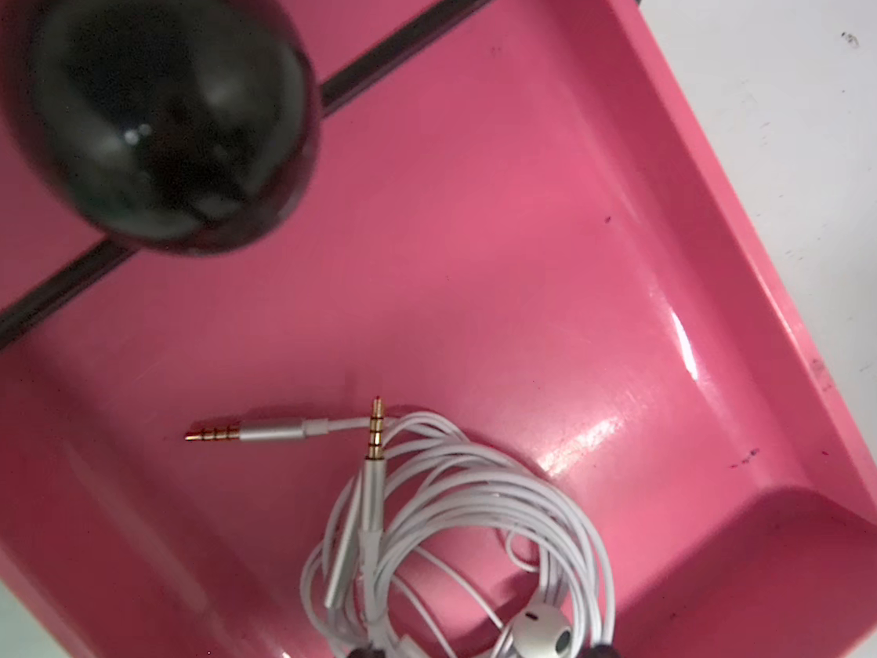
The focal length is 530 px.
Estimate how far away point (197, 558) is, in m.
0.13
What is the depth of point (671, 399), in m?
0.15
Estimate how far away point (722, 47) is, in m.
0.22
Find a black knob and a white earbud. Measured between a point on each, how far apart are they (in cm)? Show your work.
Black knob: at (163, 96), depth: about 6.1 cm
White earbud: at (539, 628), depth: about 14.4 cm
Gap in the image plane: about 10.9 cm
Depth gap = 14.4 - 6.1 = 8.3 cm
Straight-line distance = sqrt(gap in the image plane^2 + depth gap^2) = sqrt(10.9^2 + 8.3^2) = 13.7 cm
